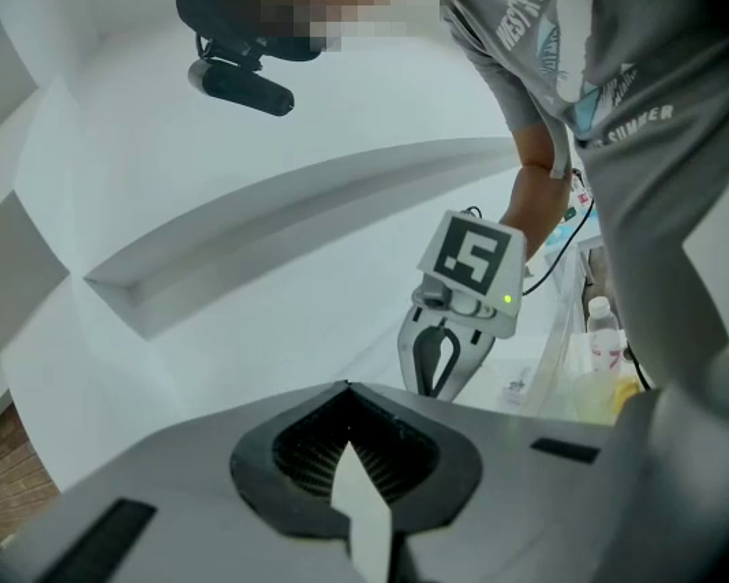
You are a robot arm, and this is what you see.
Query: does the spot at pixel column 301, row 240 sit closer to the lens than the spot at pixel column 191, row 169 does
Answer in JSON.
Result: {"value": false}
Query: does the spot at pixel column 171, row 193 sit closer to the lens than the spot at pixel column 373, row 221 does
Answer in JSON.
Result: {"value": true}
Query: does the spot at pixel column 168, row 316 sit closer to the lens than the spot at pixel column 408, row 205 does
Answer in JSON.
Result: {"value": true}
